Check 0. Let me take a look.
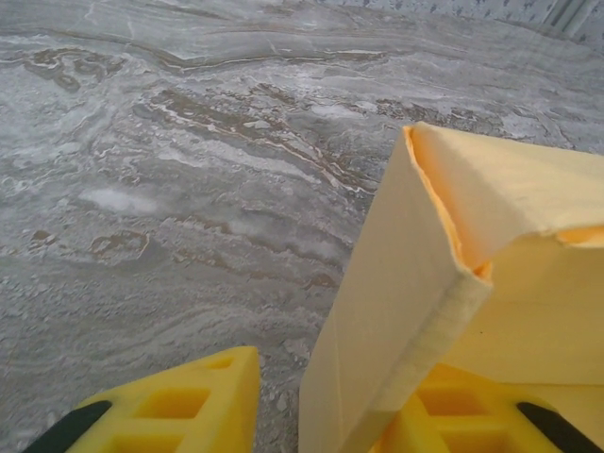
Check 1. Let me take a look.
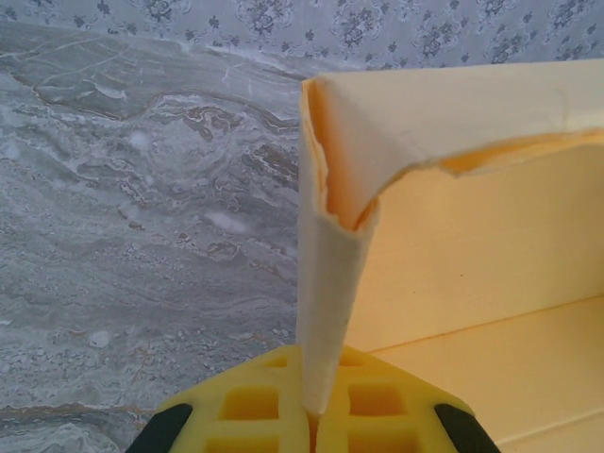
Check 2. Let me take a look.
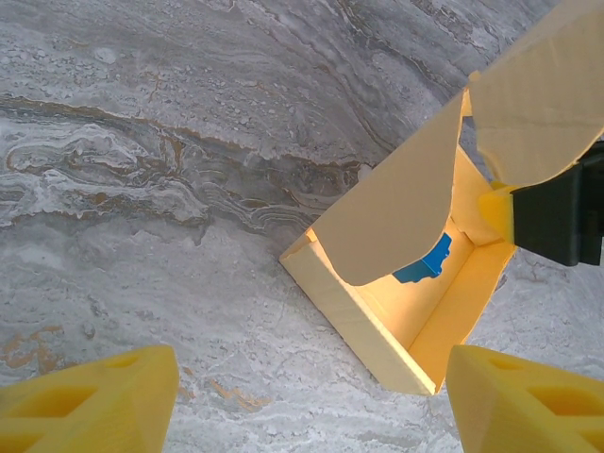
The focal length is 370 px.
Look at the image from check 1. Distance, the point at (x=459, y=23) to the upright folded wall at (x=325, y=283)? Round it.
55 cm
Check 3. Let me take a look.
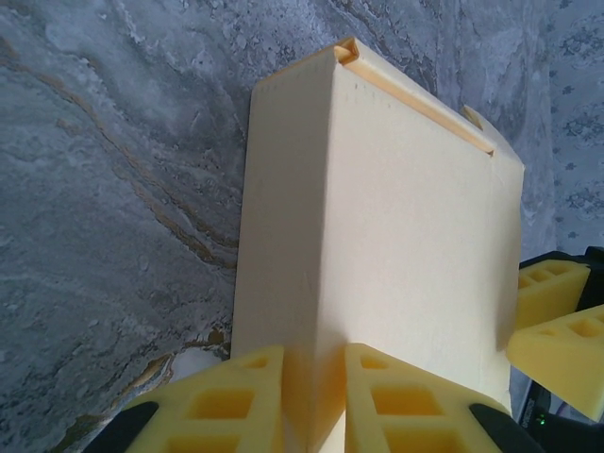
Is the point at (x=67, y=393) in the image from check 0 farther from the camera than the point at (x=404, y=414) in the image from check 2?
No
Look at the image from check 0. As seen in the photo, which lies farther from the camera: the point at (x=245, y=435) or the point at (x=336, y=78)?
The point at (x=336, y=78)
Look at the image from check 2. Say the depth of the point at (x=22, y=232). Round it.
16 cm
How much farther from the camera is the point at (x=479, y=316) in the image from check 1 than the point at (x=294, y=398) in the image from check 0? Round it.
2 cm
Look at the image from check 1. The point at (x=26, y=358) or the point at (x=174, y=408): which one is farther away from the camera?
The point at (x=26, y=358)
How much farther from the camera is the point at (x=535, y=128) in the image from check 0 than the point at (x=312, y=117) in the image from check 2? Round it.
6 cm
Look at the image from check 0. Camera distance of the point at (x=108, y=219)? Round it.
16 cm
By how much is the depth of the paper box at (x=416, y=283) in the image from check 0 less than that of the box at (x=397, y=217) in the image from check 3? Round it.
5 cm
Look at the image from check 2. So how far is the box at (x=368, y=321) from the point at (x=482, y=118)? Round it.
12 cm
